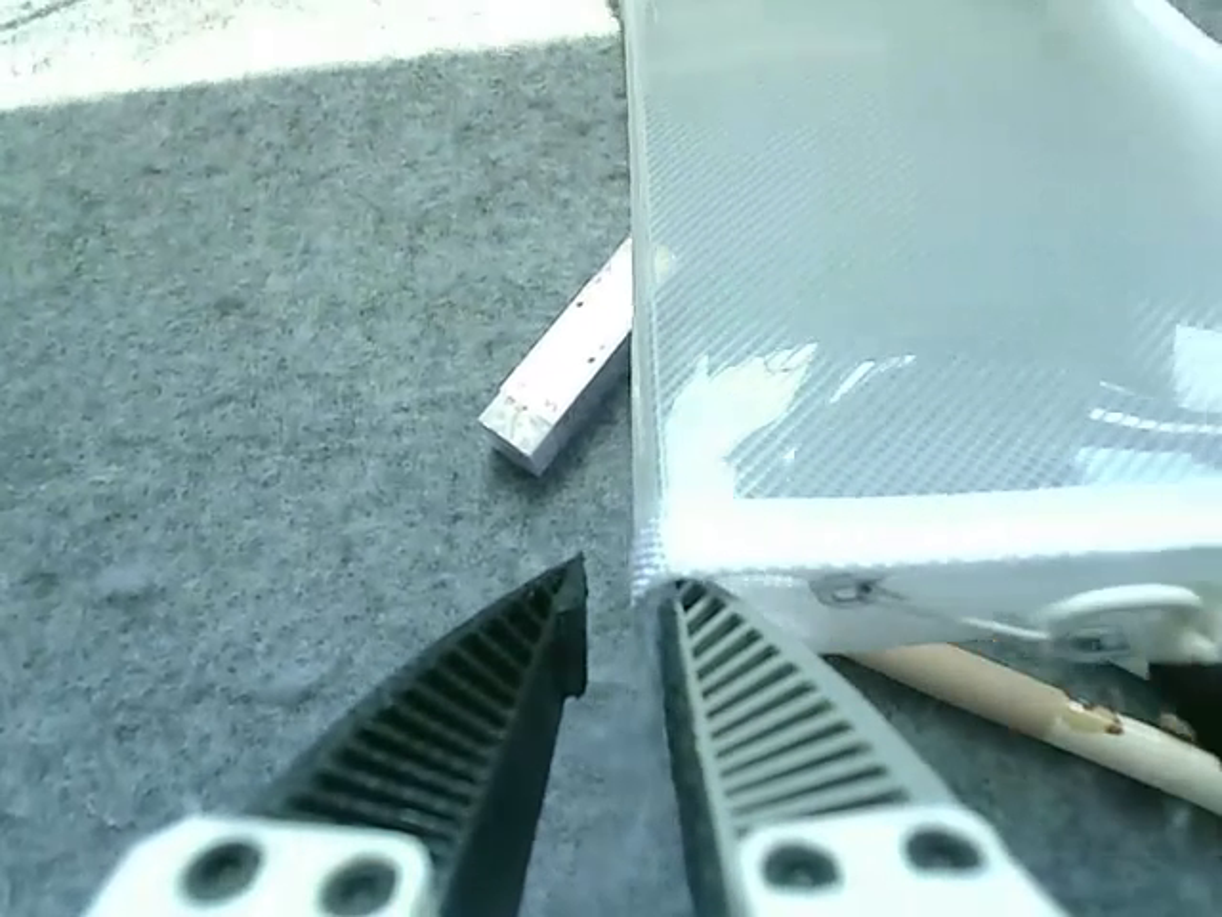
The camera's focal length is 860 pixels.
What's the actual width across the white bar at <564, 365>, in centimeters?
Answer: Somewhere near 2.0 cm.
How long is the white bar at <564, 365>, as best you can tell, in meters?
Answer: It's about 0.046 m long.
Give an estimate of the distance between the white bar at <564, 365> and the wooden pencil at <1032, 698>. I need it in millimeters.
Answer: I'd say 116 mm.
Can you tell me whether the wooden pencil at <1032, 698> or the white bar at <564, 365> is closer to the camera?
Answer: The wooden pencil is the nearer one.
